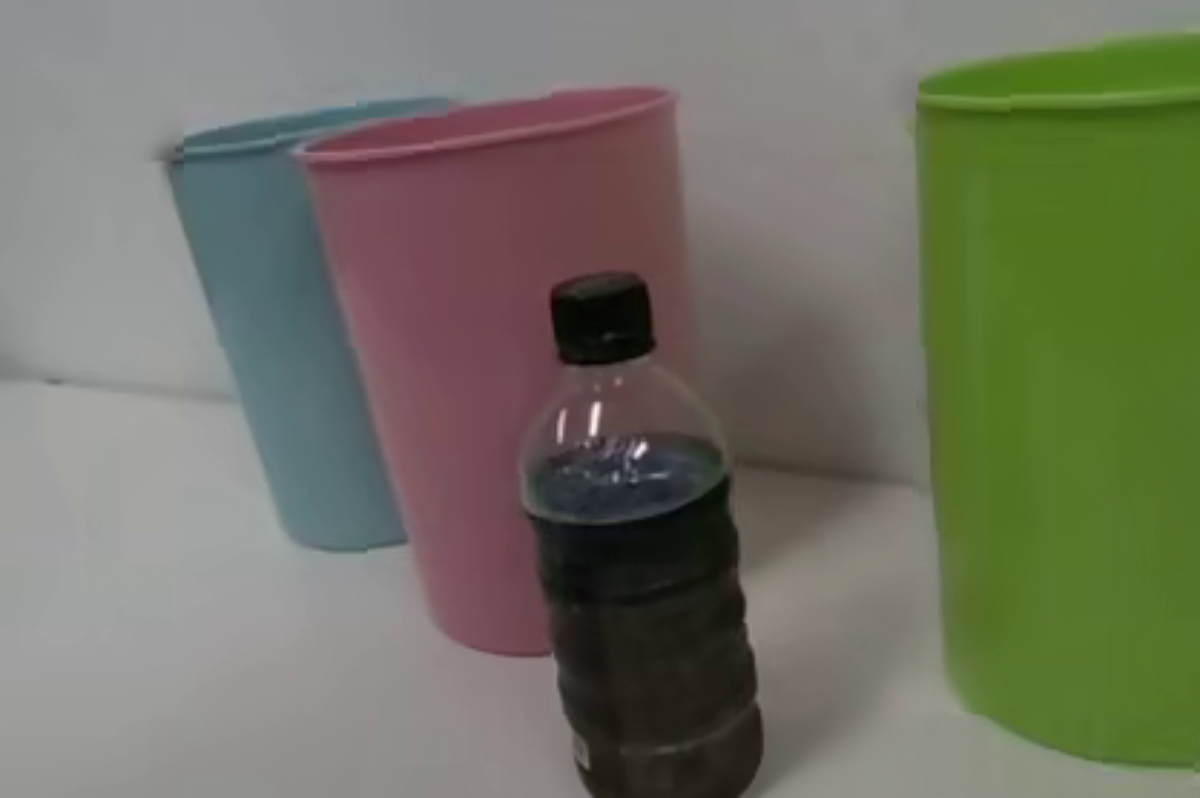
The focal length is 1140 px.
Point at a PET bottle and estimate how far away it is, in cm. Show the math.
Location: (644, 561)
Edges: (537, 567), (737, 529)
Size in the image = √((737 - 537)² + (567 - 529)²) = 204 px
Actual size ≈ 6.5 cm
Depth = focal length × actual size / size in the image = 1140 × 6.5 / 204 = 36.3 cm
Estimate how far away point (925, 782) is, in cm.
39.4
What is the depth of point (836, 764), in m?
0.409
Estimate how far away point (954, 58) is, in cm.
50.7
